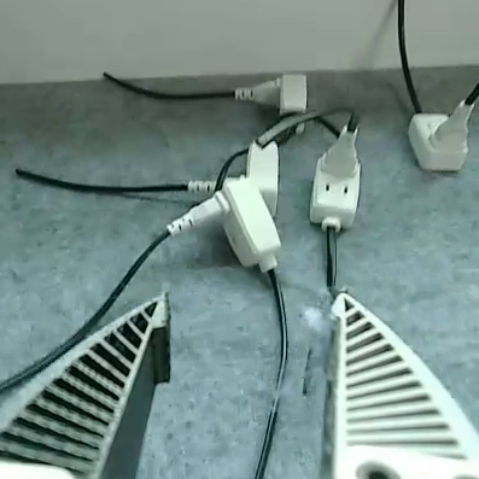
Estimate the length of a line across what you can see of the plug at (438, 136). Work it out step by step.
Real size ~ 4.8 cm
Endpoints: (409, 136), (467, 136)
Size in the image = 467 - 409 = 58 px
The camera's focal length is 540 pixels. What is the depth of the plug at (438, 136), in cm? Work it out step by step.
Depth = focal length * real size / size in the image = 540 * 4.8 / 58 = 44.7 cm
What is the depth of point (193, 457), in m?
0.289
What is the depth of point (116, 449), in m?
0.092
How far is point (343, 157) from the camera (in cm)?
39.9
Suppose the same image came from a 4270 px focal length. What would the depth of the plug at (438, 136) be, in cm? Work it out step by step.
Depth = focal length * real size / size in the image = 4270 * 4.8 / 58 = 353.4 cm
